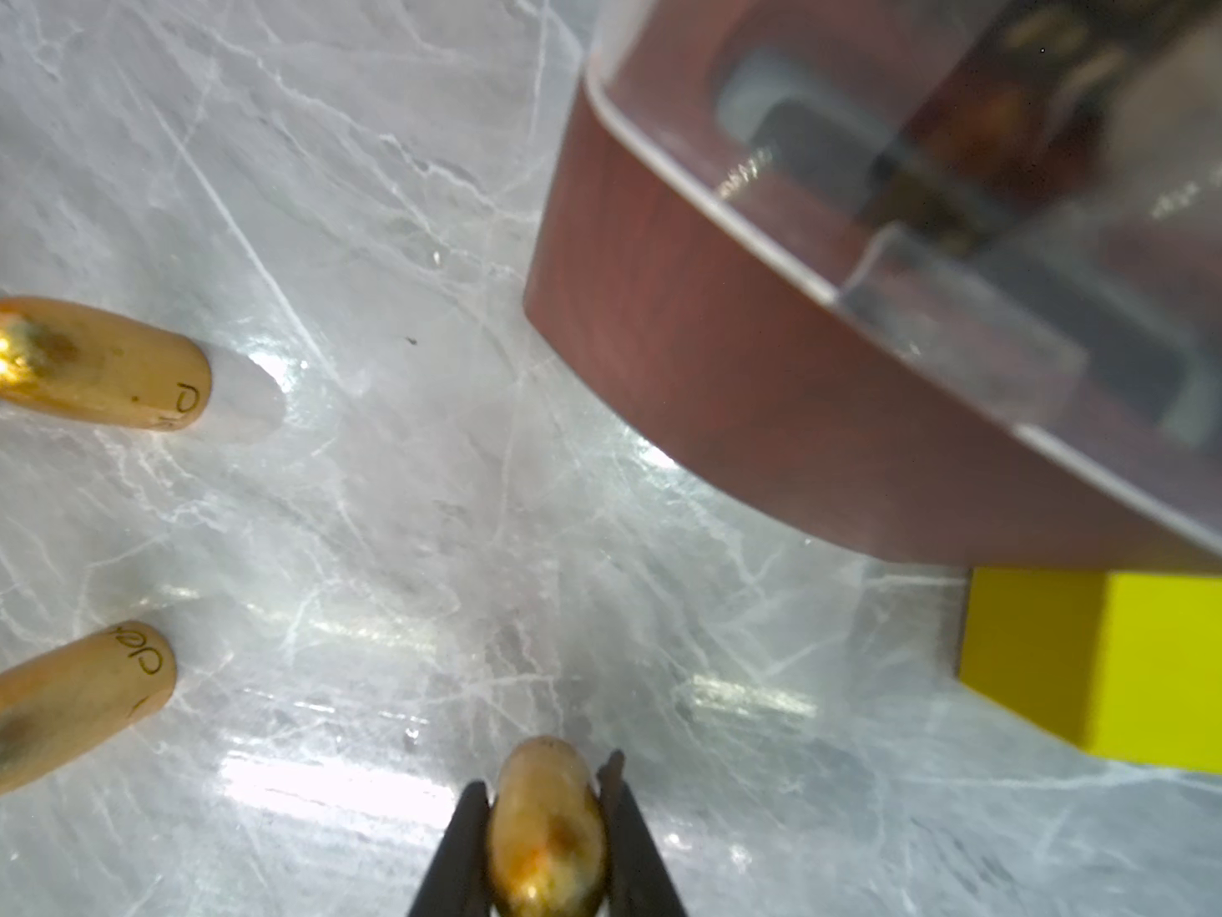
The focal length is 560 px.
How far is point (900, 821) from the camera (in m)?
0.12
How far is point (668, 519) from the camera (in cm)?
11.5
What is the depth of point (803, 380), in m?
0.06
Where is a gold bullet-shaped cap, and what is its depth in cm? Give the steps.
Position in the image: (38, 715)
Endpoints: (16, 667), (64, 762)
Apparent span = sqrt((64 - 16)**2 + (762 - 667)**2) = 106 px
Actual span ~ 1.7 cm
Distance from the camera = focal length * actual span / apparent span = 560 * 1.7 / 106 = 9.0 cm
